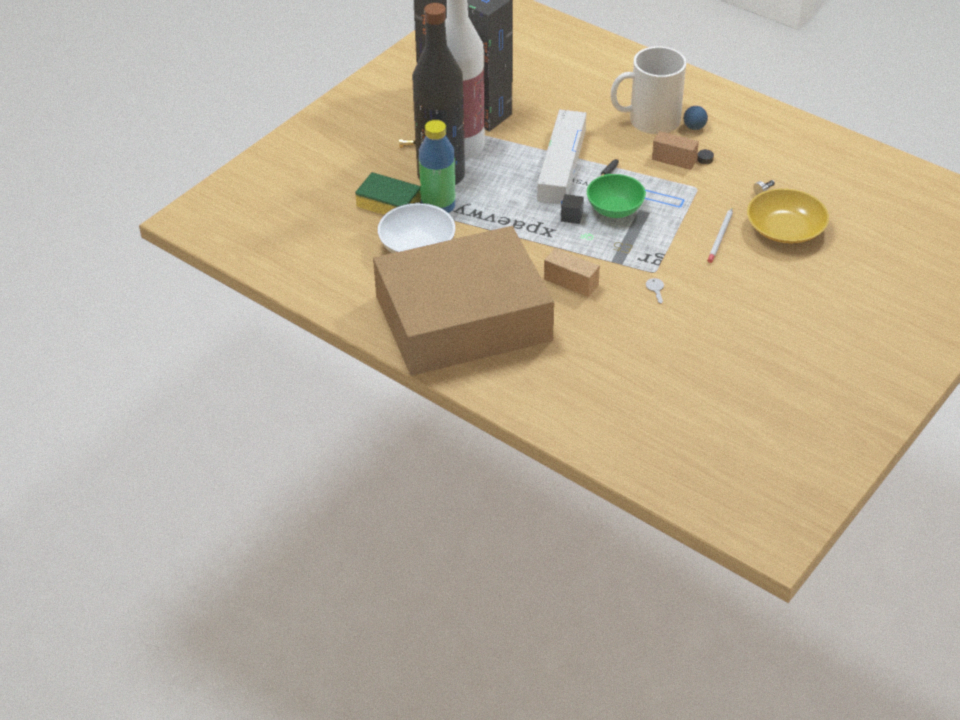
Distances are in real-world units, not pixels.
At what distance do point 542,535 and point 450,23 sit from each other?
3.805 ft

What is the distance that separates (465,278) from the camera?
2220mm

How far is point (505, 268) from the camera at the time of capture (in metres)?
2.233

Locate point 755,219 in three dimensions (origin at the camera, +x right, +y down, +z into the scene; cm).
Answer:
(41.6, -21.2, 240.1)

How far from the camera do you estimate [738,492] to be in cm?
203.9

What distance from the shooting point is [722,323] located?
2.259m

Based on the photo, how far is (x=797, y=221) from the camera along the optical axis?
2409 mm

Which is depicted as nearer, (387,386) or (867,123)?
(387,386)

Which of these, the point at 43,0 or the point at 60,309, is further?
the point at 43,0

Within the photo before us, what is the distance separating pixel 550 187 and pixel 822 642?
3.583 ft

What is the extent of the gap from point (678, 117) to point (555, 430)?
701 millimetres

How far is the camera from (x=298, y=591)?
3060mm

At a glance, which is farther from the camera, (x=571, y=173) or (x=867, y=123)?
(x=867, y=123)

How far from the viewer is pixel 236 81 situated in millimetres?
4250

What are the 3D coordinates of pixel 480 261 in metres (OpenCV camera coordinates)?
(0.001, -0.139, 2.244)

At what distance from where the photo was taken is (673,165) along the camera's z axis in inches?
98.99

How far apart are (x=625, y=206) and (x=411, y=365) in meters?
0.476

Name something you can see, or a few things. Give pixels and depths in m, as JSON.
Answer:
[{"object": "bowl", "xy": [415, 227], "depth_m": 2.405}, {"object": "pen", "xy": [720, 236], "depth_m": 2.380}]
